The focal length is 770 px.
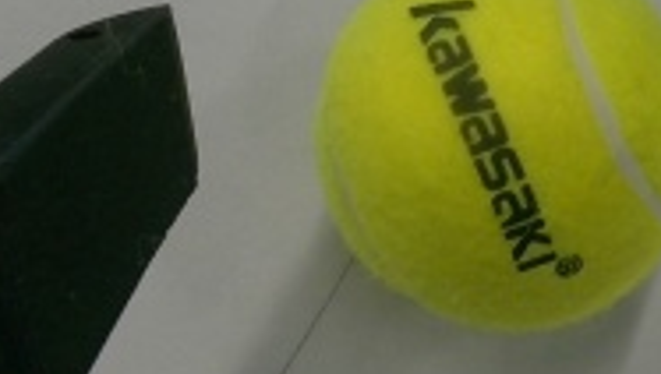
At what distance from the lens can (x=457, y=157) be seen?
10.3 centimetres

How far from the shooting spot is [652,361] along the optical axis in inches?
6.03

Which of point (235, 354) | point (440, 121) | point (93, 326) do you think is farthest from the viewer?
point (235, 354)

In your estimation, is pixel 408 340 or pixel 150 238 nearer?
pixel 150 238

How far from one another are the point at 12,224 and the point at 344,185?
0.181 feet

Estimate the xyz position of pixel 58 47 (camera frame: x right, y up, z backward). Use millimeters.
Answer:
(-29, 15, -88)

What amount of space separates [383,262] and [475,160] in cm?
2.6

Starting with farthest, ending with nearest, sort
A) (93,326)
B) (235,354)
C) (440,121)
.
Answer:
1. (235,354)
2. (440,121)
3. (93,326)

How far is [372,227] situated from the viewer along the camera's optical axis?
4.57 inches

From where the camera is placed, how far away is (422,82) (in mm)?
105

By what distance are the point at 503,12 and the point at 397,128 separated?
0.022m

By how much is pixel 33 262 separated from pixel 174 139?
26 millimetres

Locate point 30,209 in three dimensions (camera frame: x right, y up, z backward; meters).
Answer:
(-0.025, -0.002, -0.072)

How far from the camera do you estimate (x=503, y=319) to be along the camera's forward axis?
0.116m

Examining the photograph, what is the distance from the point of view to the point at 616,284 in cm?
11.4

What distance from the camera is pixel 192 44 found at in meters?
0.174

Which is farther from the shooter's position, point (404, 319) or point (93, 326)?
point (404, 319)

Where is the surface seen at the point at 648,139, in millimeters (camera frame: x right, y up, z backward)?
(46, 7, -104)

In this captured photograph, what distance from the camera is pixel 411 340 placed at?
0.156 meters

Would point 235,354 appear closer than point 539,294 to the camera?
No

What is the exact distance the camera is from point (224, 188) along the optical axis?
0.165 m

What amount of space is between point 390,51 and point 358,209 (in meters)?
0.025

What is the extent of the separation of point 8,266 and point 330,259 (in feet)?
0.309
